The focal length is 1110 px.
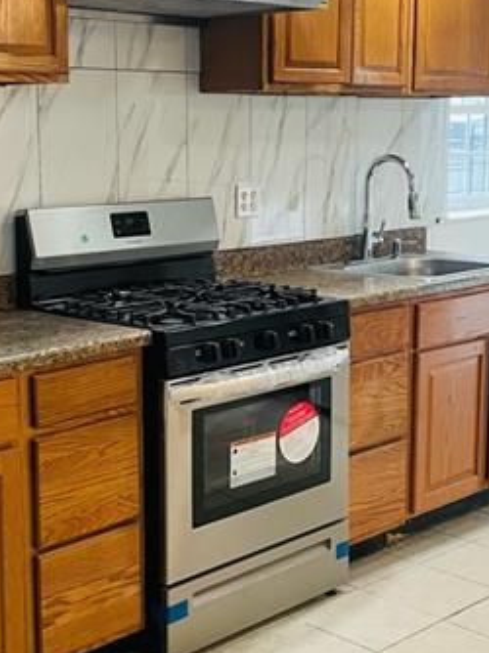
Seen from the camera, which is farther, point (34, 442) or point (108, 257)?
point (108, 257)

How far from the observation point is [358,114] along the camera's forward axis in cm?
429

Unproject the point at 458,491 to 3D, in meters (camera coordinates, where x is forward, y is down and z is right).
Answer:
(3.99, 0.59, 0.76)

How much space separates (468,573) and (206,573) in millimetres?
1020

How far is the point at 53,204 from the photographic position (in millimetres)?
3252

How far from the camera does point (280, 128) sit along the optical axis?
13.1ft

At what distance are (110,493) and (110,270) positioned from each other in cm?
83

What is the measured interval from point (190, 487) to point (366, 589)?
860 mm

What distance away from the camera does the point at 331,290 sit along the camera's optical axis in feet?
11.5

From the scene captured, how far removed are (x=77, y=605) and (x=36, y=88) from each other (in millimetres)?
1448

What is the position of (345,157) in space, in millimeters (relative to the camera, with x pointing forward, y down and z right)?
(4262, -655, 388)

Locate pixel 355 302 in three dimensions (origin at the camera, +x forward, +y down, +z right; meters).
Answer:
(3.38, -0.08, 0.34)

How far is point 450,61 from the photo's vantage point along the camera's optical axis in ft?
13.6

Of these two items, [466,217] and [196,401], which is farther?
[466,217]

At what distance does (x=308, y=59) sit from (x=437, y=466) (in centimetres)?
146

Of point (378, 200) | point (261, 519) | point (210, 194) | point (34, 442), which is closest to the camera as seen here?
point (34, 442)

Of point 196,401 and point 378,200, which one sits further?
point 378,200

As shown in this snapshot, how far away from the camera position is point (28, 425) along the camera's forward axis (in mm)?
2578

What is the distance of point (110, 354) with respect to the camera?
2718 millimetres

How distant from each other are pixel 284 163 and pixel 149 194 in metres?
0.67

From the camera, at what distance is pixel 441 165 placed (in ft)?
15.6

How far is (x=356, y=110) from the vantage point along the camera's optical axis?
169 inches

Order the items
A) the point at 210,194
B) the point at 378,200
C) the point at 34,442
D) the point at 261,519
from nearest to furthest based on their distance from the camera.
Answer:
the point at 34,442, the point at 261,519, the point at 210,194, the point at 378,200
